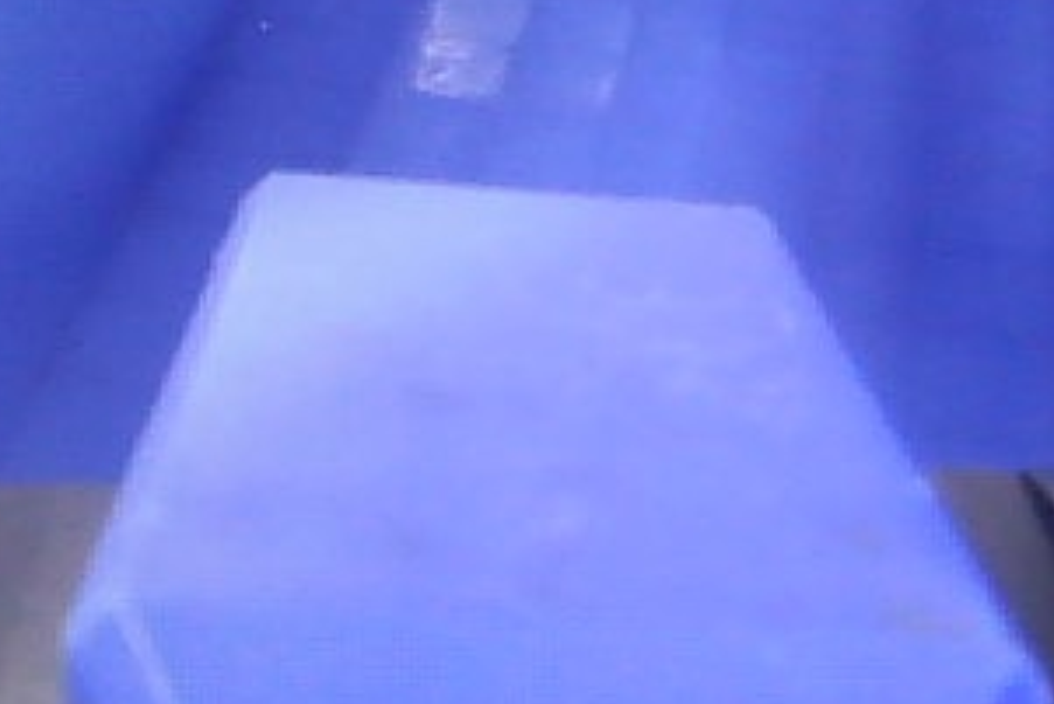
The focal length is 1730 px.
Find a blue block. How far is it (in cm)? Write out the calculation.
Location: (541, 646)
Endpoints: (82, 598), (989, 598)
Size in the image = 989 − 82 = 907 px
Real size ≈ 3.8 cm
Distance = focal length × real size ÷ size in the image = 1730 × 3.8 ÷ 907 = 7.2 cm
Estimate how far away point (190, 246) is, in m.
0.468
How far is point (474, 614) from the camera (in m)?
0.071
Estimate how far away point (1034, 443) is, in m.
0.417
